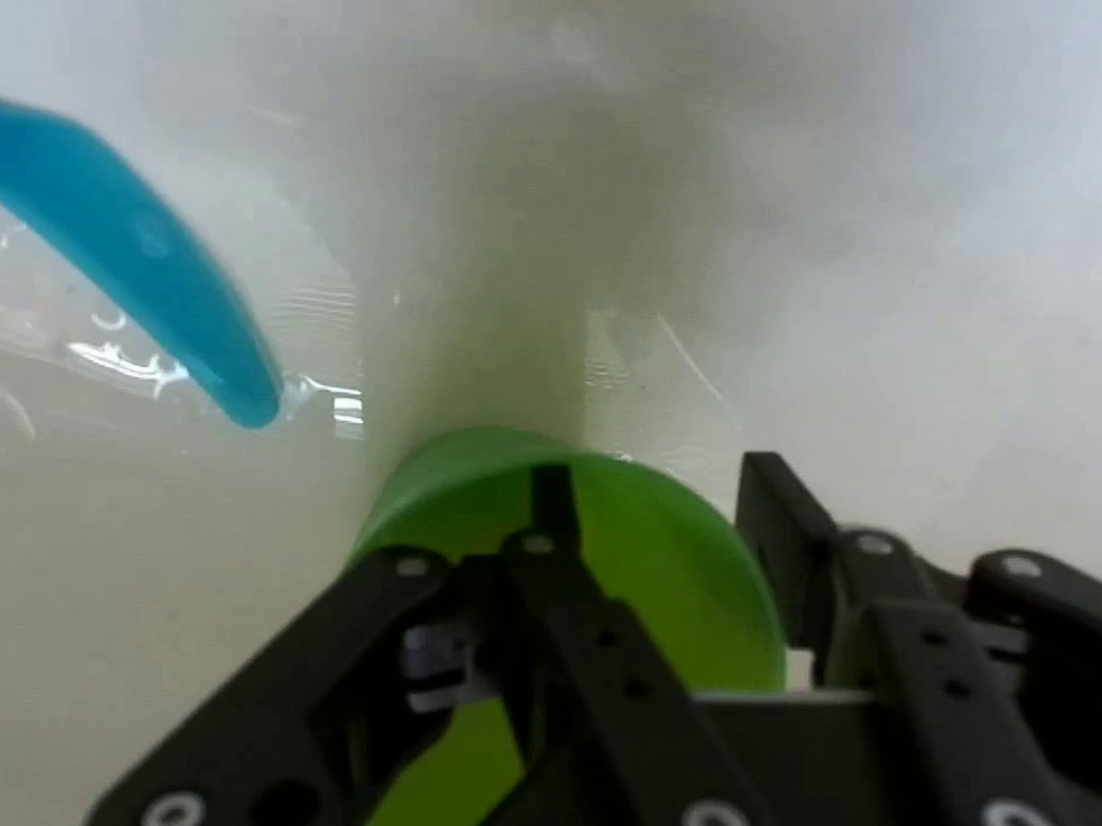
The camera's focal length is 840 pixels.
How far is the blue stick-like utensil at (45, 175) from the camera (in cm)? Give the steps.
Real size ≈ 2.2 cm
Opposite edges: (13, 214), (86, 128)
Size in pixels = √((86 - 13)² + (214 - 128)²) = 113 px
Distance from the camera = focal length · real size / size in pixels = 840 · 2.2 / 113 = 16.4 cm
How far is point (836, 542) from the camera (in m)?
0.129
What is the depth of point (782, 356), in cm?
20.5
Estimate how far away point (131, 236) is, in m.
0.172
